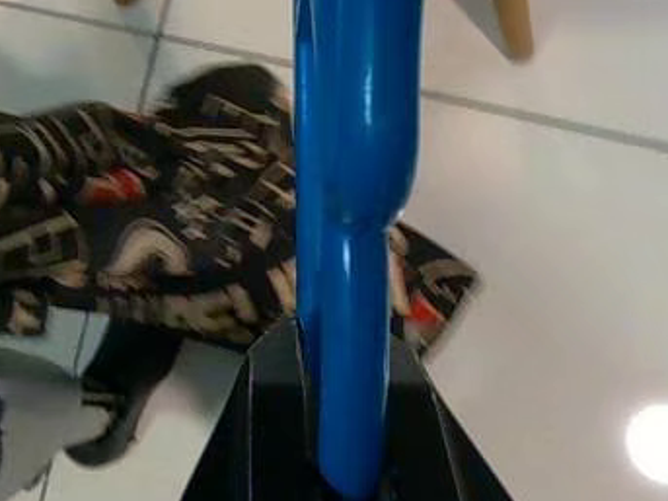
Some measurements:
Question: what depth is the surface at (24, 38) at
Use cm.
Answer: 73.3 cm

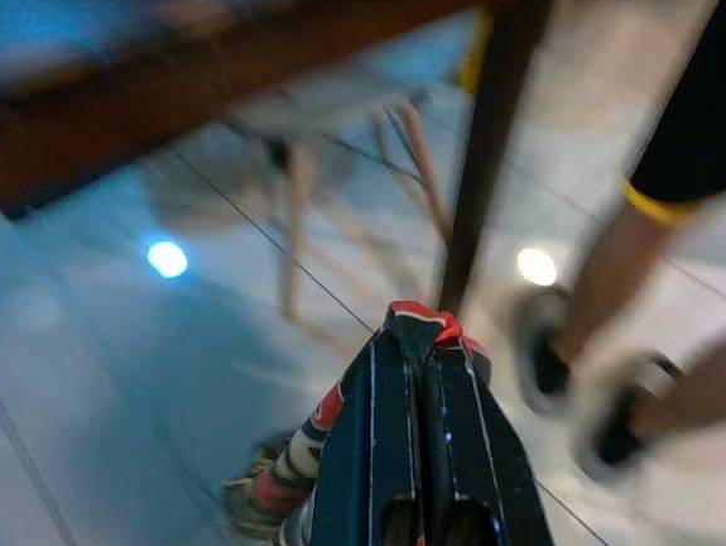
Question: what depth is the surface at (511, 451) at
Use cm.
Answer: 7.4 cm

